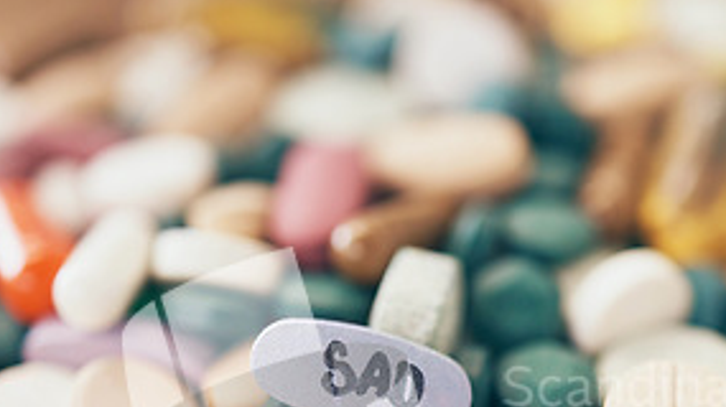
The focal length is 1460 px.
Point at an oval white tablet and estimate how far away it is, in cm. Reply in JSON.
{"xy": [360, 377], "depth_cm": 13.1}
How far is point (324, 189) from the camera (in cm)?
15.5
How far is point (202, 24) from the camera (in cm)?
18.8
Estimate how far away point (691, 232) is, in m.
0.157
